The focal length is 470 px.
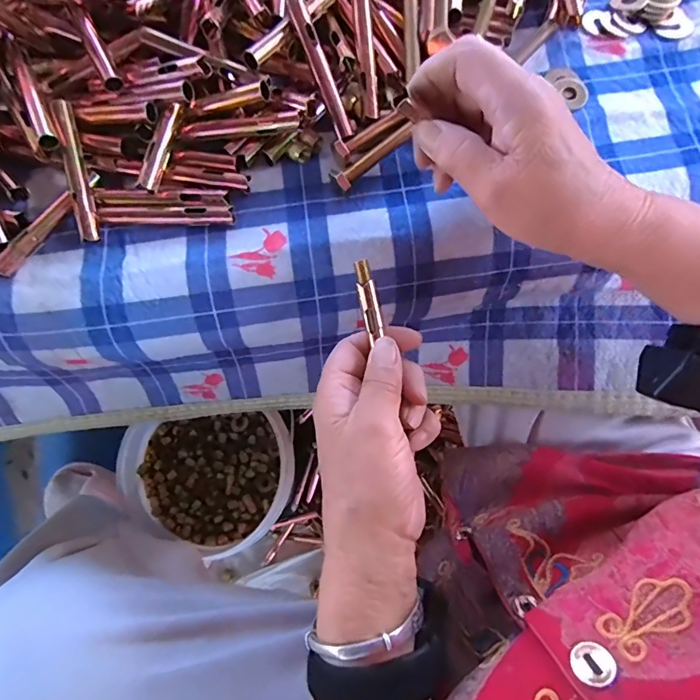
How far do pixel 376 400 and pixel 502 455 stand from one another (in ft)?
0.51

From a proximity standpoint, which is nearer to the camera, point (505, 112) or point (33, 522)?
point (505, 112)

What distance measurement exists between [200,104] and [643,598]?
1.162 ft

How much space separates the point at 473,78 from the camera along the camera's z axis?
222 mm

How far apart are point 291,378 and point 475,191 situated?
208 millimetres

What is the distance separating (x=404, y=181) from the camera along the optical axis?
0.31 m

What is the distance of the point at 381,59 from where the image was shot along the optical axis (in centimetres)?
30.1

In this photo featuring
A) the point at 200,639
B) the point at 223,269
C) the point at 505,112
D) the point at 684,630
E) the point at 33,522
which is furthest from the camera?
the point at 33,522

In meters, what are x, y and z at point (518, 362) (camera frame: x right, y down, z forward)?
(0.129, 0.009, 0.358)

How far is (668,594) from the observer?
184mm

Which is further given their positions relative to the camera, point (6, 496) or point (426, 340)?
point (6, 496)

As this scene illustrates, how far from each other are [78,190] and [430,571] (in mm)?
342

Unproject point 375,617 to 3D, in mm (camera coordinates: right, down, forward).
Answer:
(12, 126, 221)

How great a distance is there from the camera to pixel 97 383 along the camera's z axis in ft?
1.17

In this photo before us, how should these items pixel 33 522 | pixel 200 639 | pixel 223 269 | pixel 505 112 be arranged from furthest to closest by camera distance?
pixel 33 522 → pixel 200 639 → pixel 223 269 → pixel 505 112

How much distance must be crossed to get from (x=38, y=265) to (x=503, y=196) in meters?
0.27

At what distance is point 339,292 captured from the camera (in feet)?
0.98

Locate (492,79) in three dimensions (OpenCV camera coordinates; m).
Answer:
(0.066, -0.125, 0.218)

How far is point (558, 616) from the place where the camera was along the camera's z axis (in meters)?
0.20

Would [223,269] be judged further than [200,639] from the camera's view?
No

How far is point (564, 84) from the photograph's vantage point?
0.32m

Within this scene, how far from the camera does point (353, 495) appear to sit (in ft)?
0.74

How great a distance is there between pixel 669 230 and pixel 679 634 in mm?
170
